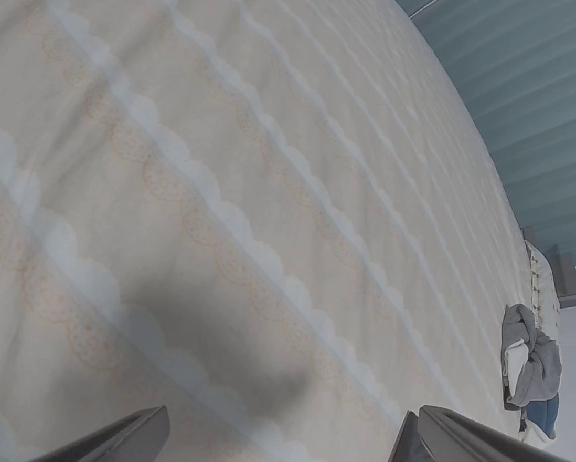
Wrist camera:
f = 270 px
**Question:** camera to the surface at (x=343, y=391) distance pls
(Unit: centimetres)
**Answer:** 16.4

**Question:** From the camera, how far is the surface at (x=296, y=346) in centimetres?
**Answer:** 15.3

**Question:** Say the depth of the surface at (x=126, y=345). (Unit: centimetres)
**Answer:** 10.0

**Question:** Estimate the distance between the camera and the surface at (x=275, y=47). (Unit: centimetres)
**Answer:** 23.4

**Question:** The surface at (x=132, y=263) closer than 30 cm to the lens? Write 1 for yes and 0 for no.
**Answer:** 1

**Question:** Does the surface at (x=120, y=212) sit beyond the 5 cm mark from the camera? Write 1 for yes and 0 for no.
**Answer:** 1

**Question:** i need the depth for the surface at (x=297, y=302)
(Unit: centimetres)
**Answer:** 16.4

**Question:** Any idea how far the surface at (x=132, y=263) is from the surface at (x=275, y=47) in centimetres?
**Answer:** 22.7

